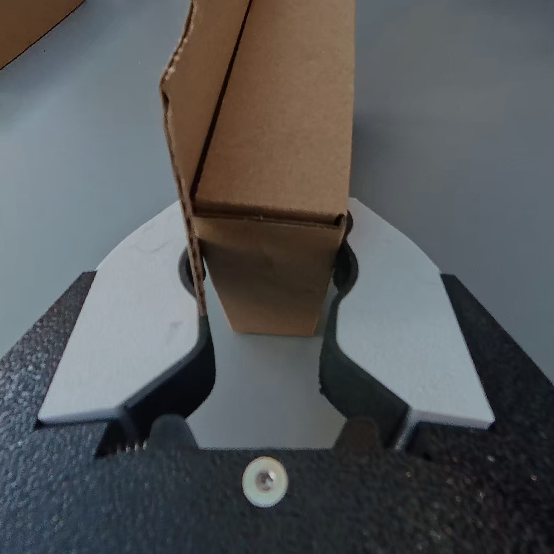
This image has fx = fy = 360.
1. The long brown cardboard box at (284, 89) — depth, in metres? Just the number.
0.106
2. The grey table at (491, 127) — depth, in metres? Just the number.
0.232
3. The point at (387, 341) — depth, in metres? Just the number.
0.076
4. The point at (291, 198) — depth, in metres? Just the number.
0.091
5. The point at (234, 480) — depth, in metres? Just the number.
0.053
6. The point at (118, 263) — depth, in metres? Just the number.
0.093
